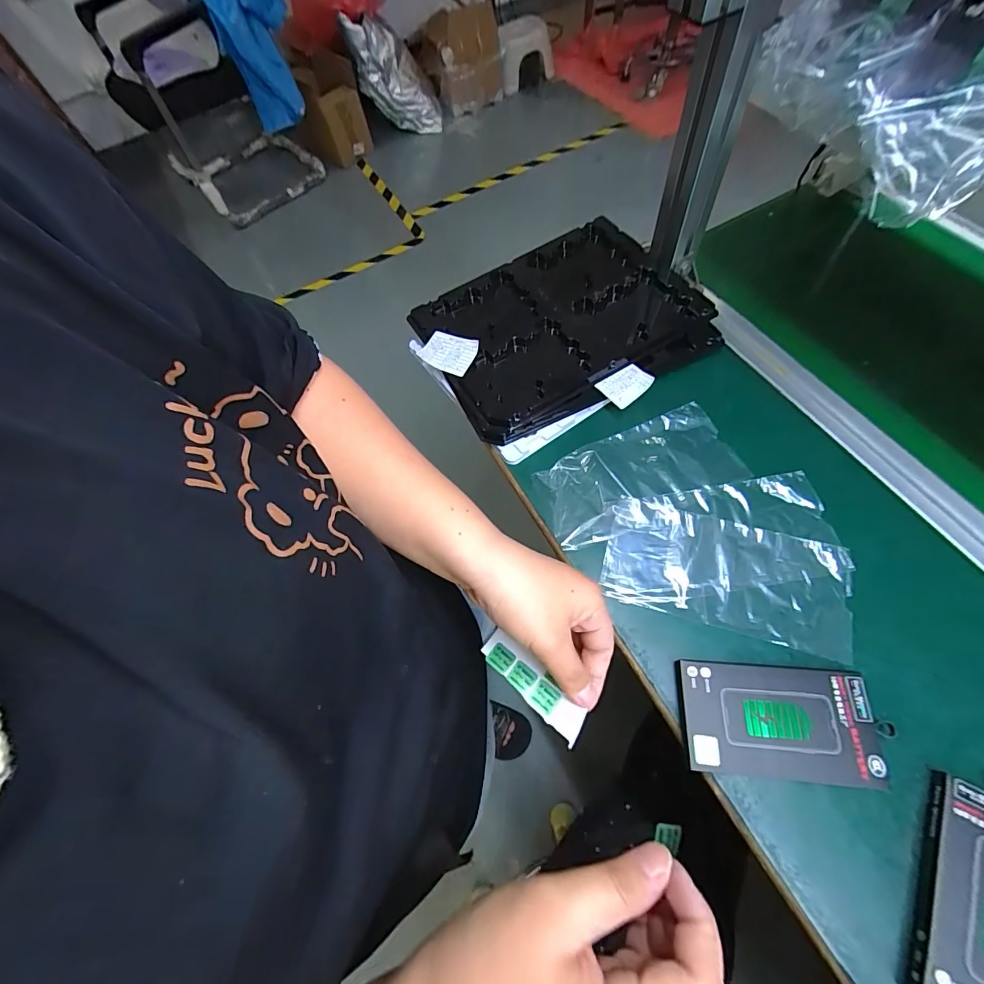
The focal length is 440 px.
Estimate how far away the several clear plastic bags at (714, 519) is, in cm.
41.2
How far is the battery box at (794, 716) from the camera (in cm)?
33.4
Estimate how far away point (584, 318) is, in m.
0.50
